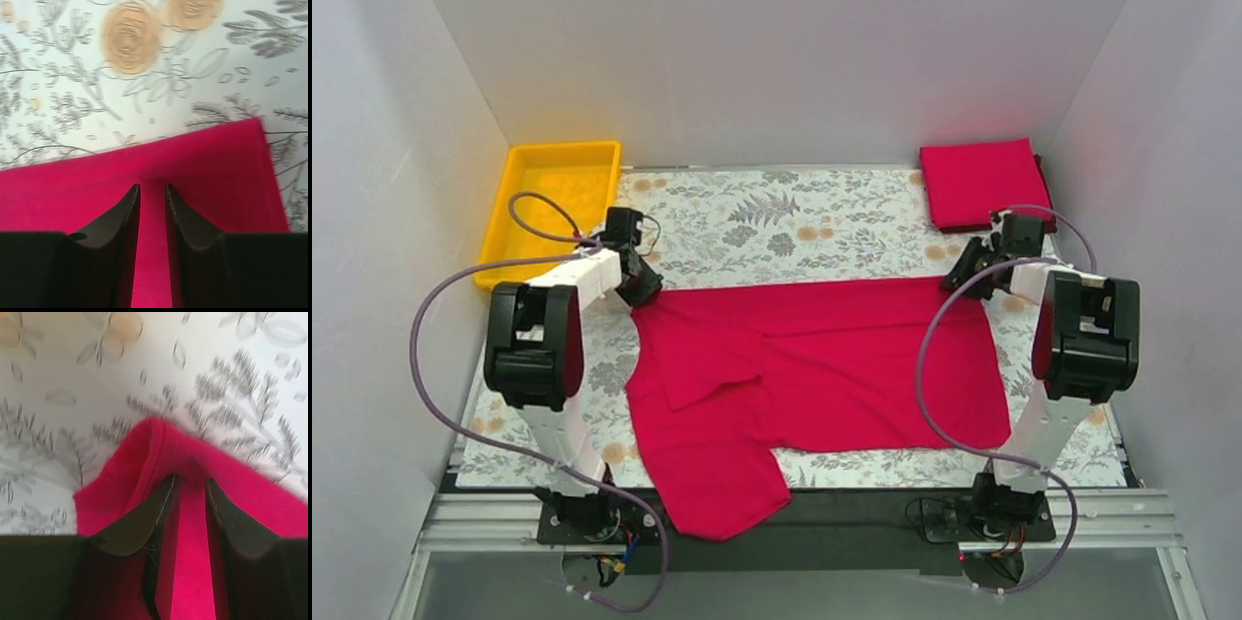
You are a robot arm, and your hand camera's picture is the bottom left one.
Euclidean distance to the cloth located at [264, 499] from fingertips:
5 cm
